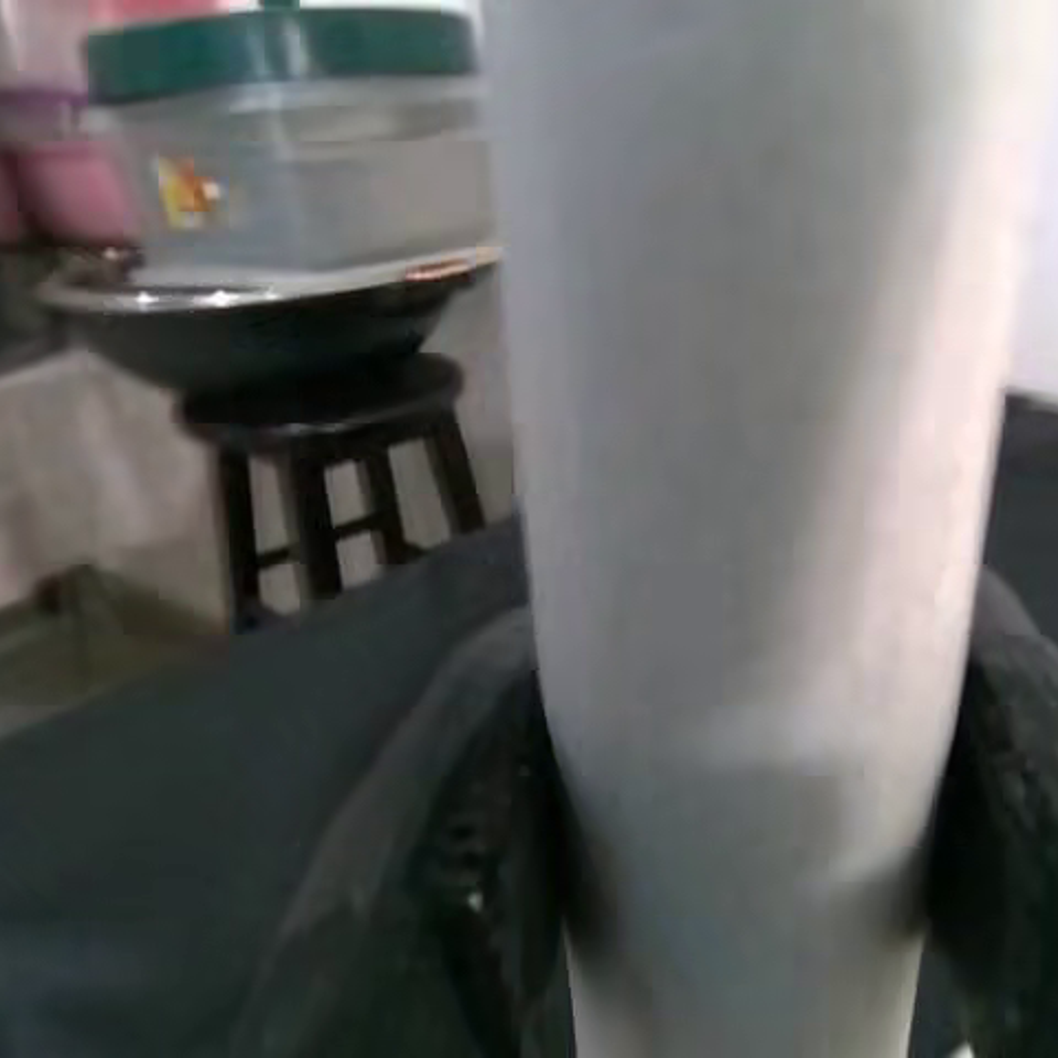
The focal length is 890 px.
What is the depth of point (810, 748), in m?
0.059
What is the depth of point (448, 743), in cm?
6.6
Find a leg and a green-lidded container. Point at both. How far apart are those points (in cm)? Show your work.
Leg: pixel (752, 441), depth ≈ 5.3 cm
Green-lidded container: pixel (281, 113), depth ≈ 51.8 cm
Gap in the image plane ≈ 32.2 cm
Depth gap = 51.8 - 5.3 = 46.5 cm
Distance = √(gap in the image plane² + depth gap²) = √(32.2² + 46.5²) = 56.6 cm
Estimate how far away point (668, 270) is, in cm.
5.2
